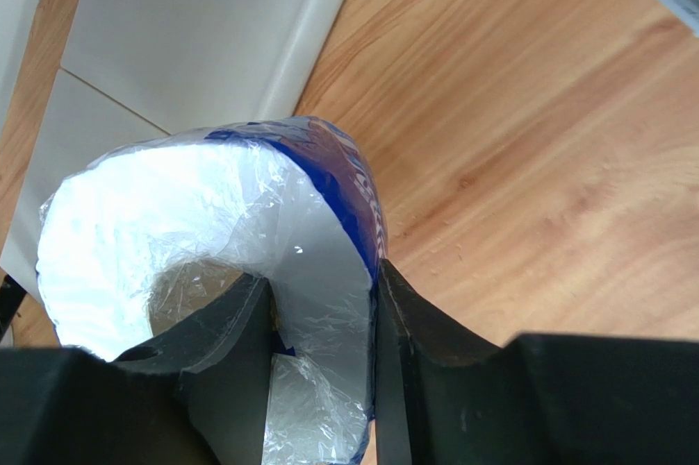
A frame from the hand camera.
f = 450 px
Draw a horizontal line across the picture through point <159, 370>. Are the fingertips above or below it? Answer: Above
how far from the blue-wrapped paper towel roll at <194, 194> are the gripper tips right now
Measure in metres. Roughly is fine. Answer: Approximately 0.05 m
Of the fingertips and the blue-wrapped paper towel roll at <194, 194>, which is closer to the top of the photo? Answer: The blue-wrapped paper towel roll at <194, 194>
